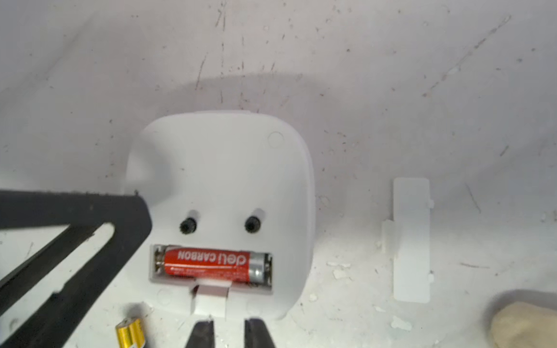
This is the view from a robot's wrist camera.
> How far does the red battery near (212, 266) lie from the point of view of this shot? In mm, please. No need to be exact.
147 mm
> Seen from the camera, which is farther off, the white compartment cover near (412, 241) or the white alarm near (220, 177)?
The white compartment cover
> Is the surface at (417, 150) more than 100 mm from where the picture was taken?
Yes
> The surface at (474, 208) is it farther from camera than the surface at (256, 345)?
Yes
> Checking: how far is the surface at (380, 204) from my camera right now? In mm, please. No need to be exact.
181 mm
> what is distance between the white compartment cover near (412, 241) and the surface at (366, 221)
In mm, please. No need to be exact.
23 mm
> camera to the surface at (101, 78) distance pls
In mm, please. No need to be exact.
189 mm
> Say the depth of the surface at (340, 131). In mm, please. No need to be exact.
182 mm
